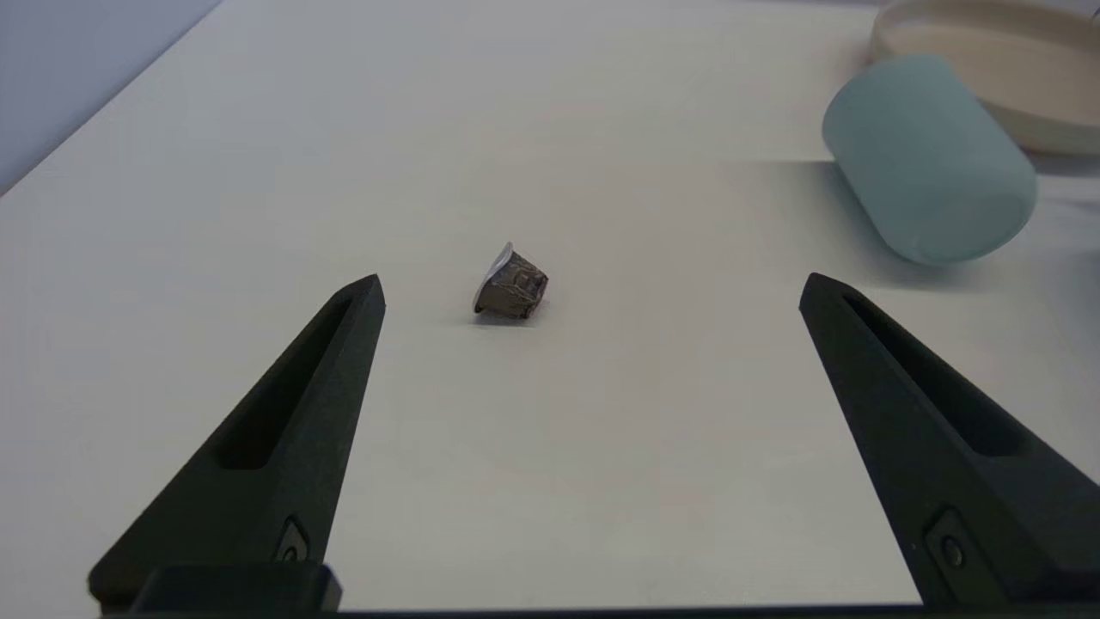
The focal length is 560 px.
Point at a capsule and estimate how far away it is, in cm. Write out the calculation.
Location: (510, 284)
Opposite edges: (495, 314), (530, 262)
Apparent size = √((530 - 495)² + (314 - 262)²) = 63 px
Actual size ≈ 3.0 cm
Depth = focal length × actual size / apparent size = 560 × 3.0 / 63 = 26.7 cm
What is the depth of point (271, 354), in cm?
24.7
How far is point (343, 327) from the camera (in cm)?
10.0
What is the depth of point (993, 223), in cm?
26.6
